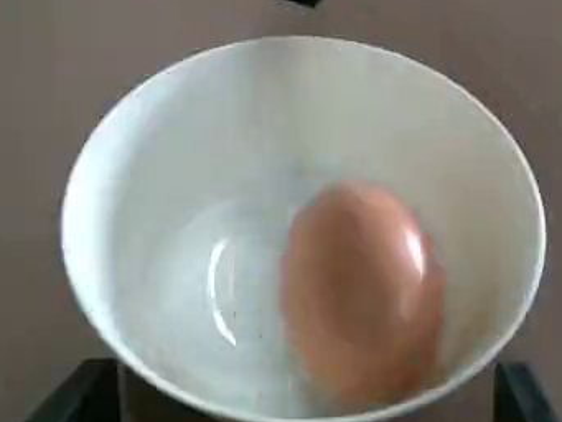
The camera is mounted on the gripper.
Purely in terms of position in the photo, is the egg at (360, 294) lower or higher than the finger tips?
Higher.
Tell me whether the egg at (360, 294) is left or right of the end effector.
Right.
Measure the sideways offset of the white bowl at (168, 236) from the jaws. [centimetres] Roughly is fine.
Left 4 centimetres.
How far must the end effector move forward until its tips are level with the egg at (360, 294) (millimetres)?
11 millimetres.
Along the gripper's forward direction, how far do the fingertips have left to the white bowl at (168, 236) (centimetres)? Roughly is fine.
2 centimetres.
